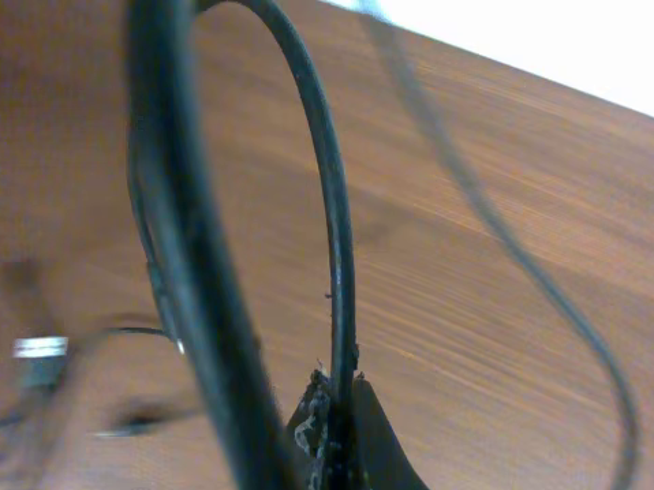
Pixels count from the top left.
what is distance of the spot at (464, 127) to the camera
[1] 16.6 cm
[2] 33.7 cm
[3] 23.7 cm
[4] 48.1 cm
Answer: 2
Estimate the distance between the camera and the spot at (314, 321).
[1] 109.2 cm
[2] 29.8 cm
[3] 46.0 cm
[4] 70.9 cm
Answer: 2
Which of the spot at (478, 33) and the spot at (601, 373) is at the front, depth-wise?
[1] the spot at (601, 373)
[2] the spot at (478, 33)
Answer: 1
